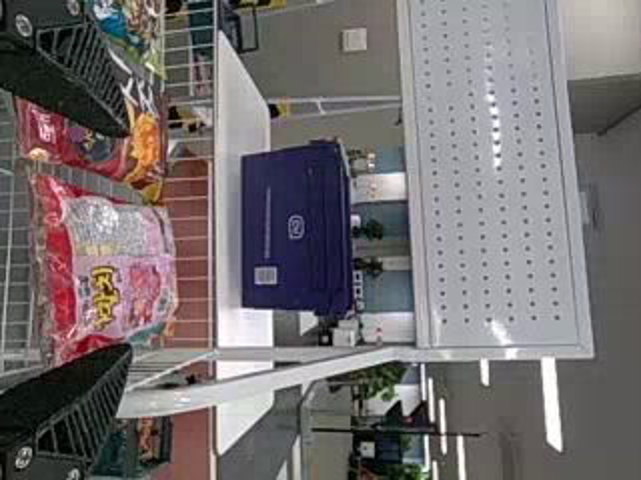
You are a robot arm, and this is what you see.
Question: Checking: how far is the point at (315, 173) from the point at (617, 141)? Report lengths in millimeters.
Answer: 2287mm.

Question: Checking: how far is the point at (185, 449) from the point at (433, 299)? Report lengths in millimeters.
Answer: 1755mm.

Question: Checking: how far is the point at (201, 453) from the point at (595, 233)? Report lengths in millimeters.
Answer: 2767mm.

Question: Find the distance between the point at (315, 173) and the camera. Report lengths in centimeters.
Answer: 134.4cm.

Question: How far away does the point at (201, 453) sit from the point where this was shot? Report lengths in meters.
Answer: 1.862m.

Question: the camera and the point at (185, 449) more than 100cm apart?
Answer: Yes.

